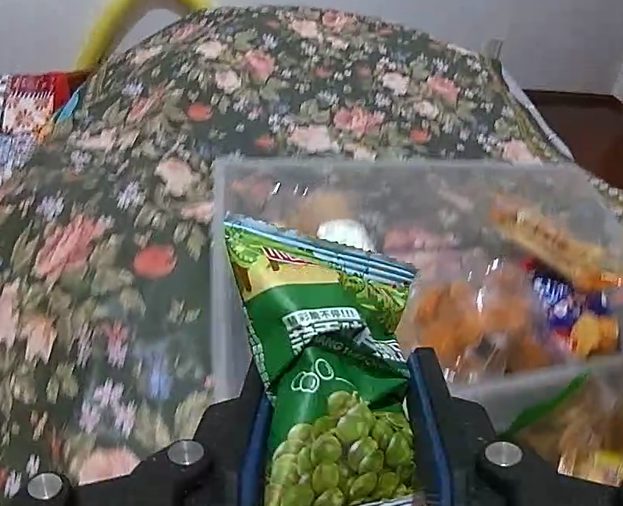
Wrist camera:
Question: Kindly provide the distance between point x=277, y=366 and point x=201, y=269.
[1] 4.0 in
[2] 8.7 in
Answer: [2] 8.7 in

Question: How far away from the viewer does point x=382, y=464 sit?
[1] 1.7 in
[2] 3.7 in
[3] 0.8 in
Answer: [2] 3.7 in

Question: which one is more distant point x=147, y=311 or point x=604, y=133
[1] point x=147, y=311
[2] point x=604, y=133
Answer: [2] point x=604, y=133

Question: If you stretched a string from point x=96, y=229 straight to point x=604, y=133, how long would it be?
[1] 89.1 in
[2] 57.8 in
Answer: [1] 89.1 in

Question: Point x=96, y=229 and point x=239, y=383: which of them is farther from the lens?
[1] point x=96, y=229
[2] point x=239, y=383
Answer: [1] point x=96, y=229

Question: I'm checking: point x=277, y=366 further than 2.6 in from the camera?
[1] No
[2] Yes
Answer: [2] Yes

